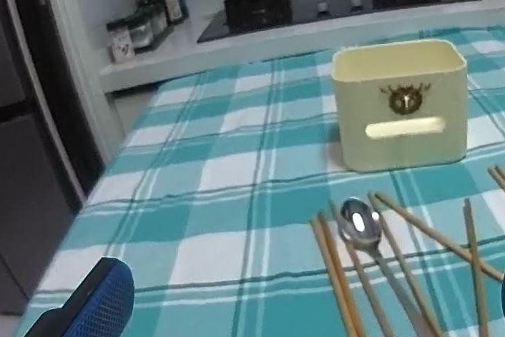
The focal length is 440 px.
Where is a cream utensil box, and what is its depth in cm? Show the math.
Location: (399, 94)
Edge pixels: (337, 112), (466, 97)
Size in pixels = √((466 − 337)² + (112 − 97)²) = 130 px
True size ≈ 15.5 cm
Distance from the camera = focal length × true size / size in pixels = 440 × 15.5 / 130 = 52.5 cm
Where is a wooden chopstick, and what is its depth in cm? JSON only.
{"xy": [498, 175], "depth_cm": 49.4}
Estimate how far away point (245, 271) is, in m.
0.422
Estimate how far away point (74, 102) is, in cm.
94.1
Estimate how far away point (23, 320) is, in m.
0.376
